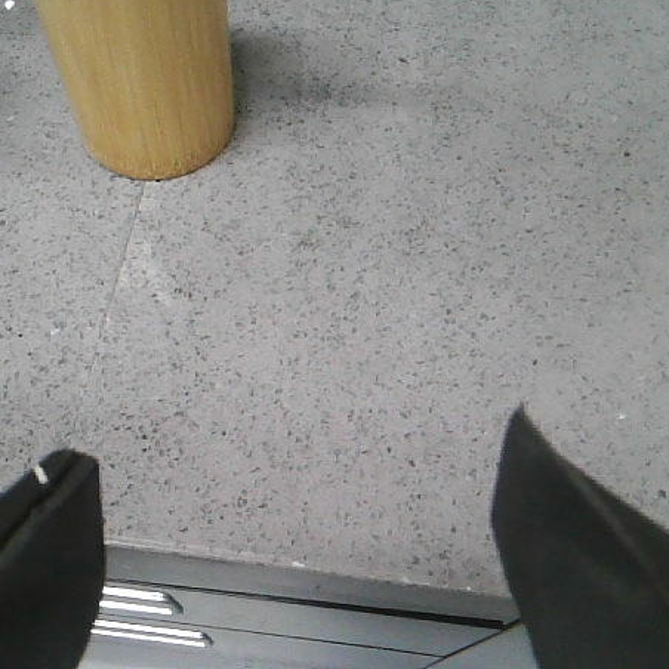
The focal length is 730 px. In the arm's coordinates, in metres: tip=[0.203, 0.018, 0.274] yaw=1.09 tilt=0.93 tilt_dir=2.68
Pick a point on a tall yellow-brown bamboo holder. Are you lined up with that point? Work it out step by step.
Tall yellow-brown bamboo holder: pixel (133, 25)
Where the gripper would land if lowered vertically: (313, 643)
Offset right in the picture ~ -0.060 m
Offset up in the picture ~ 0.204 m
Picture right, in the arm's axes = (cos(yaw), sin(yaw)) = (cos(1.09), sin(1.09)) = (0.462, 0.887)
Picture up, in the arm's axes = (-sin(yaw), cos(yaw)) = (-0.887, 0.462)
Move = offset right * picture right + offset up * picture up = -0.060 * (0.462, 0.887) + 0.204 * (-0.887, 0.462) = (-0.209, 0.041) m
Goal = tip + move = (0.203, 0.018) + (-0.209, 0.041) = (-0.006, 0.059) m
Distance to move = sqrt((-0.209)**2 + 0.041**2) = 0.213 m
Lined up (within 0.02 m)? 0.213 >= 0.02, so no
